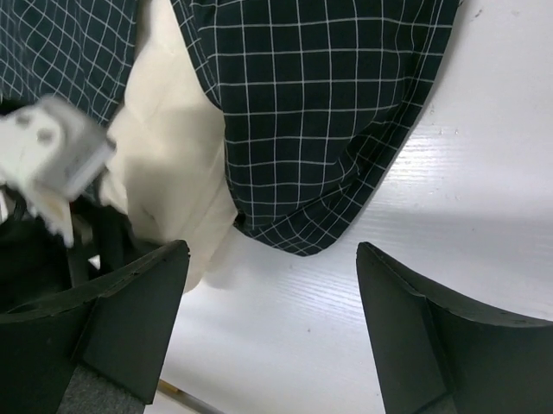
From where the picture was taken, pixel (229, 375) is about 0.382 meters away.
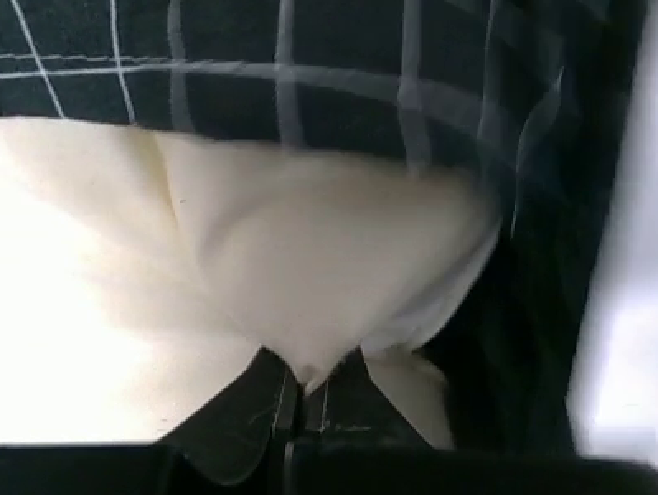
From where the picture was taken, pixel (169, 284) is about 0.243 meters away.
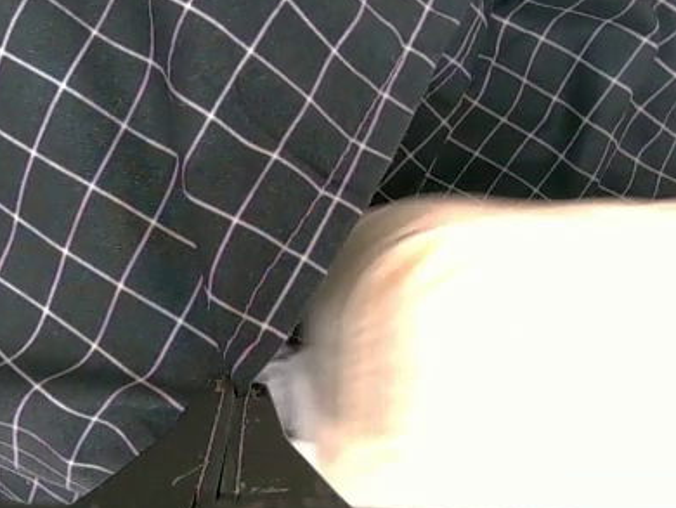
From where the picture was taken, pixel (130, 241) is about 0.186 meters away.
